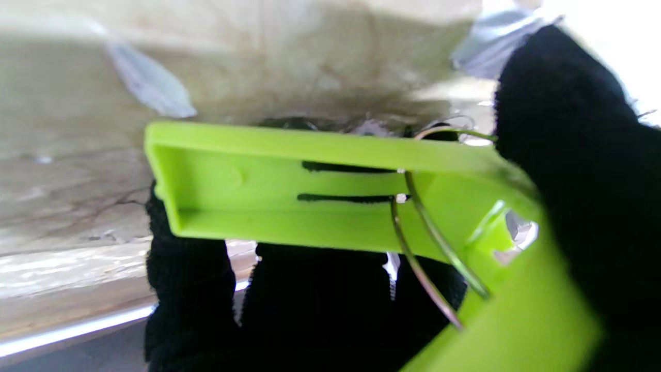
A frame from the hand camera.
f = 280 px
Is the spot at <106, 349> more distant from the camera than 66 cm? Answer yes or no. -> No.
Could you estimate how far the spot at <32, 67> is from the camera? Measure in centimetres. -> Approximately 3.8 cm.
how far away is the spot at <20, 207> from the camera in this shot
Measure in centimetres. -> Approximately 7.2 cm.
What's the distance from my viewpoint to the spot at <10, 218>? Measure in centimetres. -> Approximately 7.6 cm.
